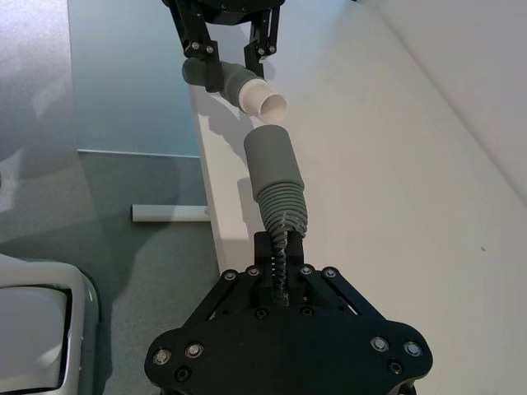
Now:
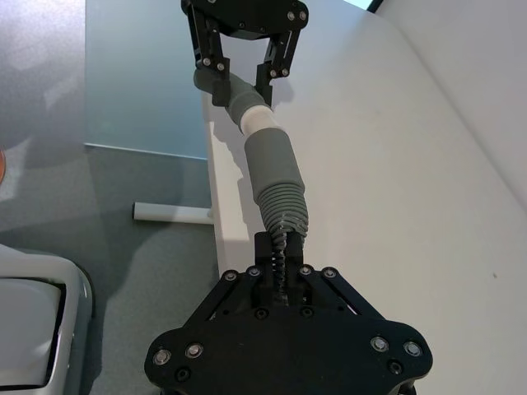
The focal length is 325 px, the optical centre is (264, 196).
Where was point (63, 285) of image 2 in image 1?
[69, 290]
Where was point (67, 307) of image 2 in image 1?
[75, 311]
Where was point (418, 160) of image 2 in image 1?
[405, 143]
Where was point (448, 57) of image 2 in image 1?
[429, 40]
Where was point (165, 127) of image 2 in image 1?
[157, 128]
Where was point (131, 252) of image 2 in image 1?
[132, 254]
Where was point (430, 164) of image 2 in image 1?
[416, 147]
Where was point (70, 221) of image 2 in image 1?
[69, 228]
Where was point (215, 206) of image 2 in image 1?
[210, 204]
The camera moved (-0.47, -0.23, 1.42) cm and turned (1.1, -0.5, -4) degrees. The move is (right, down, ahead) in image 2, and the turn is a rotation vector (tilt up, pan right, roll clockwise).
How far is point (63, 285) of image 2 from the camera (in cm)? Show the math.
Match in image 1: (69, 290)
Lens distortion: small
With the camera's turn undone = (69, 290) rotated by (-1.1, 0.5, 4) degrees = (66, 283)
Disparity in x = 66 - 63 = 3 px, too small to triangulate
Depth by eye ~ 67.5 cm
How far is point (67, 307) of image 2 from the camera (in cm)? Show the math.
Match in image 1: (75, 311)
Lens distortion: small
With the camera's turn undone = (75, 311) rotated by (-1.1, 0.5, 4) degrees = (70, 304)
Disparity in x = 70 - 67 = 3 px, too small to triangulate
Depth by eye ~ 66.6 cm
